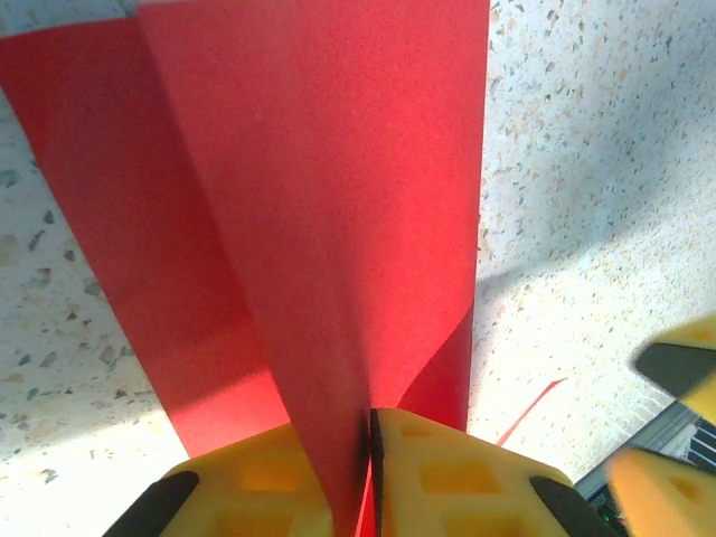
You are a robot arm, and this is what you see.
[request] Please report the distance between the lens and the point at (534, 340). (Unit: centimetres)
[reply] 18.5
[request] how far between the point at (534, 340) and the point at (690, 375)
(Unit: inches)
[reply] 2.3
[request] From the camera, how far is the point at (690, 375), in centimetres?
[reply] 13.6
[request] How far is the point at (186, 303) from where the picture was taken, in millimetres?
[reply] 86
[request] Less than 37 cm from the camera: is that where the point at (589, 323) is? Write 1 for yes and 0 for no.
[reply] 1
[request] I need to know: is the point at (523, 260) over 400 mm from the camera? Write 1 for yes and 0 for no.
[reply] 0
